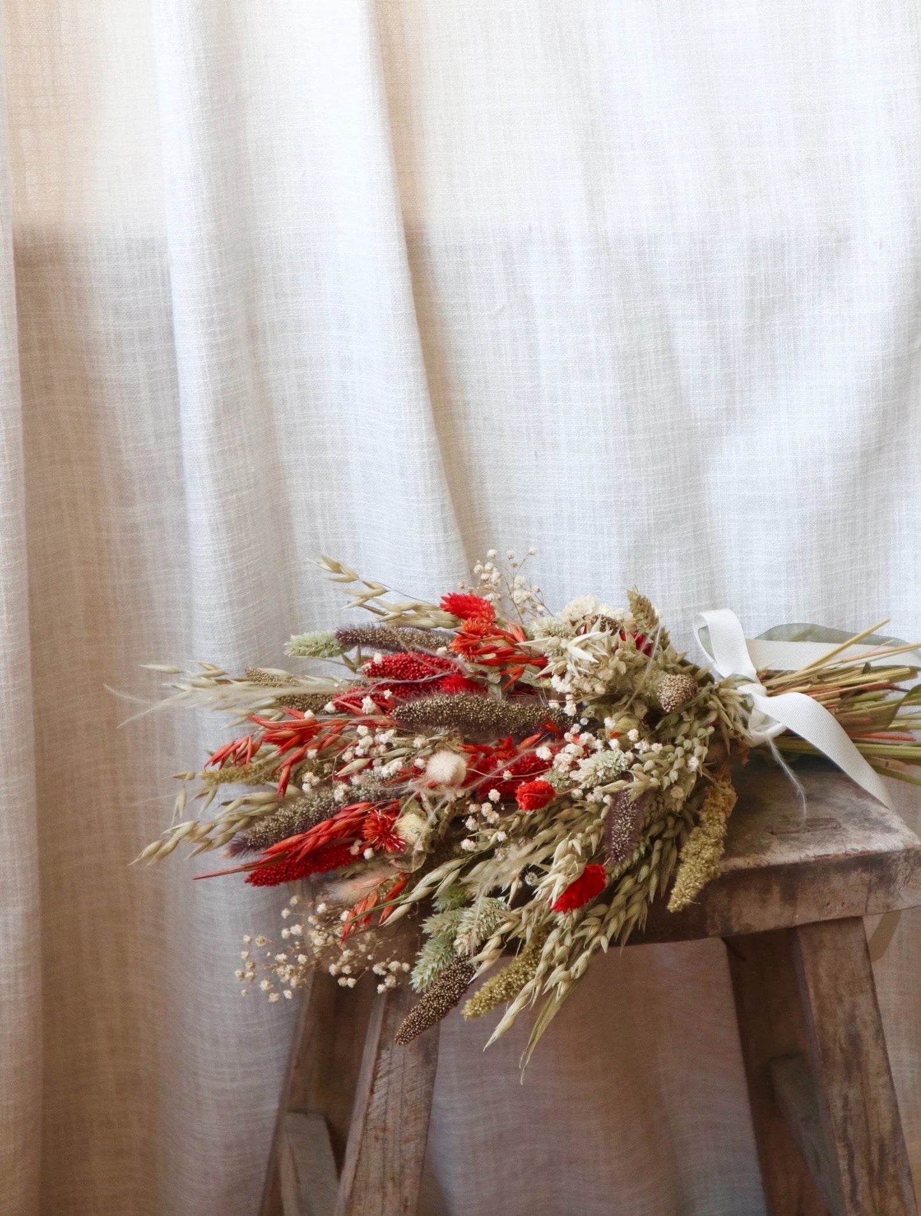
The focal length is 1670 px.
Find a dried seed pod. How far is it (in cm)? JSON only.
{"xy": [473, 715], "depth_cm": 95.2}
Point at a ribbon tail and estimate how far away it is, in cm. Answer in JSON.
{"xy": [823, 737], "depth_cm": 100.1}
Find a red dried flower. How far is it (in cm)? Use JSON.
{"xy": [303, 866], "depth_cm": 95.5}
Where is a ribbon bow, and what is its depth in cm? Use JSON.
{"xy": [784, 703], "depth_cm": 99.9}
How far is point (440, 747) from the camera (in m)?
0.964
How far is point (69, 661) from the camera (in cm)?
122.9
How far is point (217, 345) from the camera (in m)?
1.148
